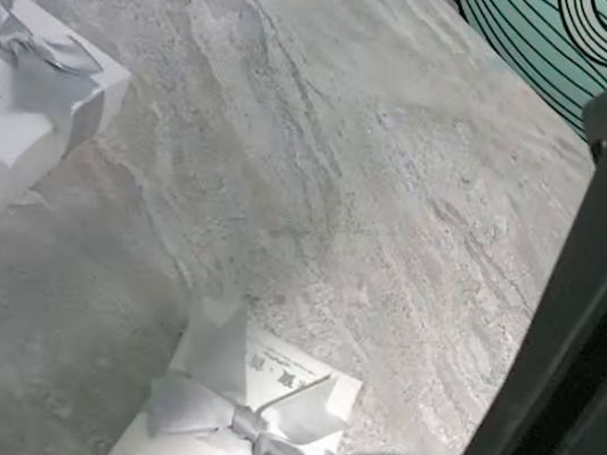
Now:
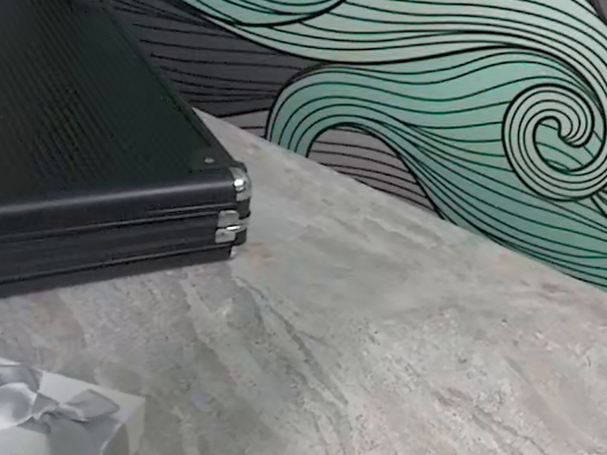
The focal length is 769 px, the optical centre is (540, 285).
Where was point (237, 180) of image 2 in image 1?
out of view
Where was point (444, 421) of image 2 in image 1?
[435, 233]
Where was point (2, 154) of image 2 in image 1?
out of view
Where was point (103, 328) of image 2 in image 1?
out of view
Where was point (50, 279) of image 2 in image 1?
out of view
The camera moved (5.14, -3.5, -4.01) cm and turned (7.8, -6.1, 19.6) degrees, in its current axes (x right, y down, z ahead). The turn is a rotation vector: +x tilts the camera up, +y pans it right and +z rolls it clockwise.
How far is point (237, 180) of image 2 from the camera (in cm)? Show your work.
Match in image 1: out of view, so can't triangulate
Estimated depth: about 50.9 cm
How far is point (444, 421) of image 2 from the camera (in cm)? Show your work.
Match in image 1: (435, 233)
Lens distortion: small, but non-square pixels can throw off triangulation
Estimated depth: about 48.8 cm
